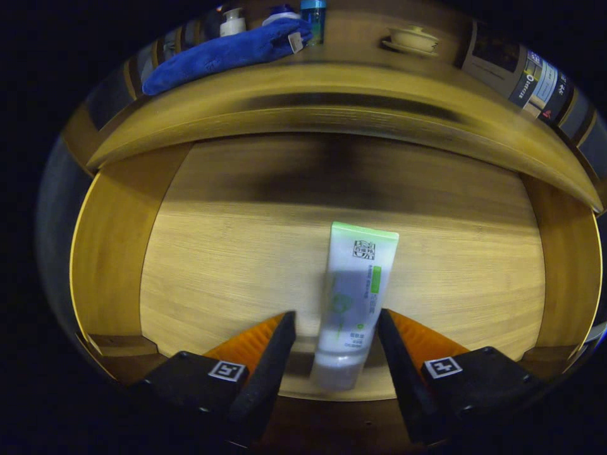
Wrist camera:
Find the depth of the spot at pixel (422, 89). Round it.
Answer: roughly 7 cm
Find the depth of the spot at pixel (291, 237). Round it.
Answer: roughly 16 cm
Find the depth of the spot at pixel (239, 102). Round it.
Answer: roughly 8 cm
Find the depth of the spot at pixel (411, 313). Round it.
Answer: roughly 13 cm
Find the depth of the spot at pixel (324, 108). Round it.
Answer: roughly 7 cm
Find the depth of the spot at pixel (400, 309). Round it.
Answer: roughly 13 cm
